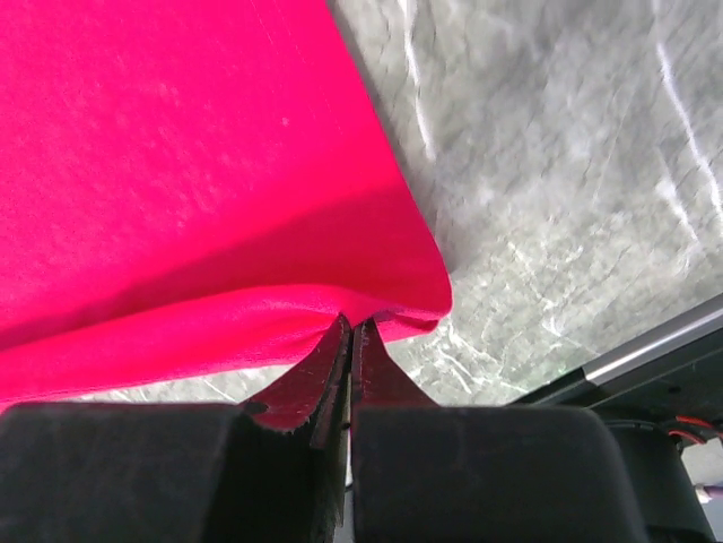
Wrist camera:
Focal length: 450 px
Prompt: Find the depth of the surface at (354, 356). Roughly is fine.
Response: 10 centimetres.

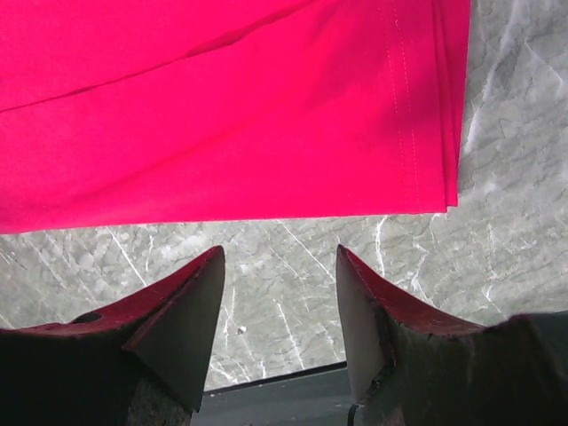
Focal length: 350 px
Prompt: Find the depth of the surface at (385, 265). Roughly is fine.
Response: 25 centimetres.

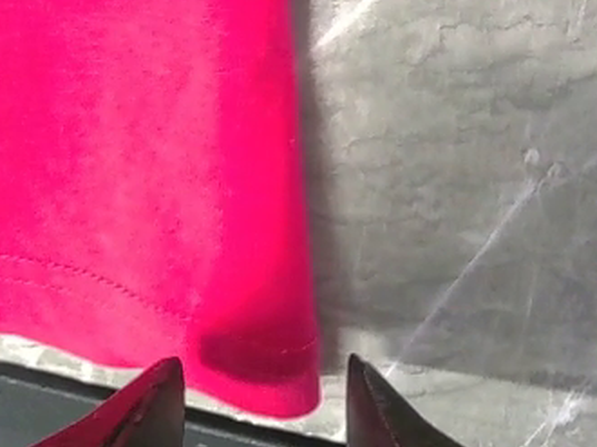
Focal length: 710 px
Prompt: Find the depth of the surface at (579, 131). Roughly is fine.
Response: 11 centimetres.

